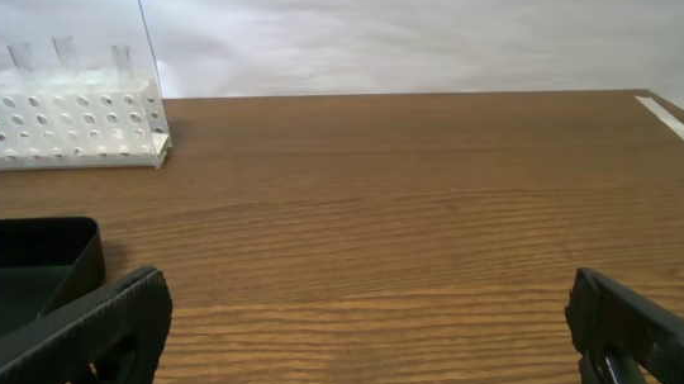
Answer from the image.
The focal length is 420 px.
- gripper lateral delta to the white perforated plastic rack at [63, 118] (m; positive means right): -0.326
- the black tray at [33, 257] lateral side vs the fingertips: left
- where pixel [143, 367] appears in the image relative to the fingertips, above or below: below
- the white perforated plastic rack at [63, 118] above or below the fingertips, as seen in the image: above
